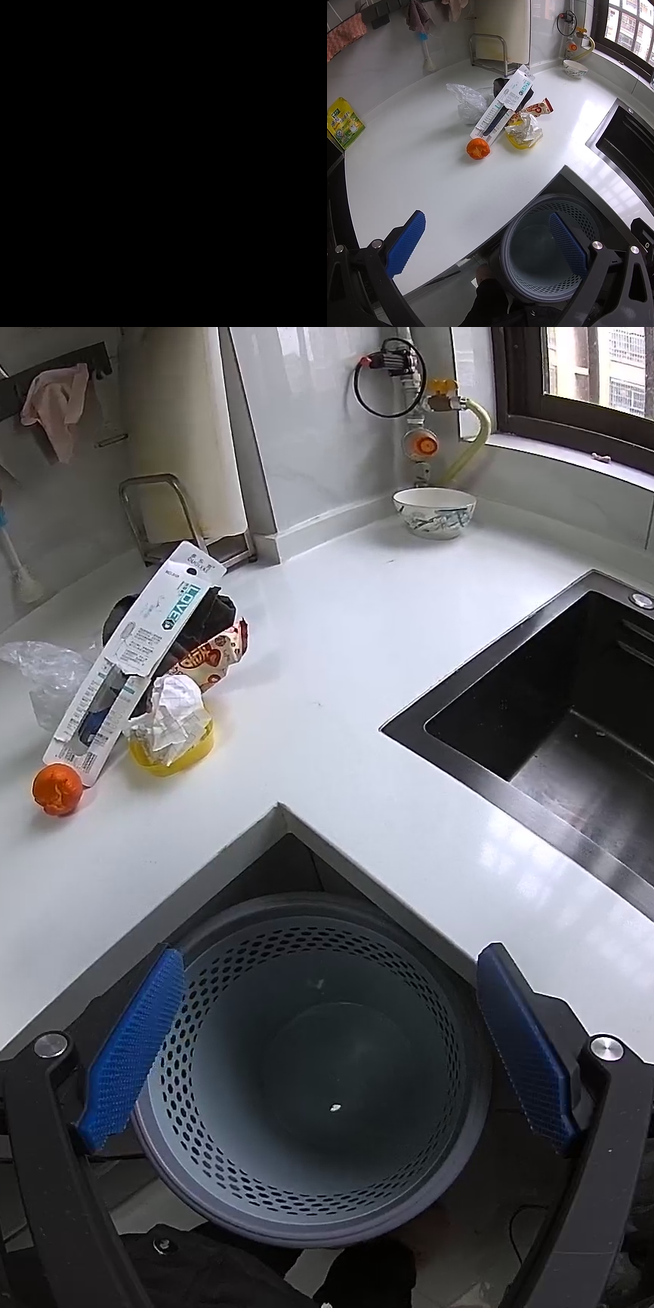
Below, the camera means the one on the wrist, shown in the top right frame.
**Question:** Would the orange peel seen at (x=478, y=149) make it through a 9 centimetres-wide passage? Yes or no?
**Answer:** Yes.

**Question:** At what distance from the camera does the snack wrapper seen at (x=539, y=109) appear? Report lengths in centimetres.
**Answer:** 32.6

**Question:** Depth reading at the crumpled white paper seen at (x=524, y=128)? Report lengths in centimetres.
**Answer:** 30.3

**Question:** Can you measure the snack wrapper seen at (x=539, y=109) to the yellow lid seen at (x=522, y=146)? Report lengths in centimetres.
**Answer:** 10.2

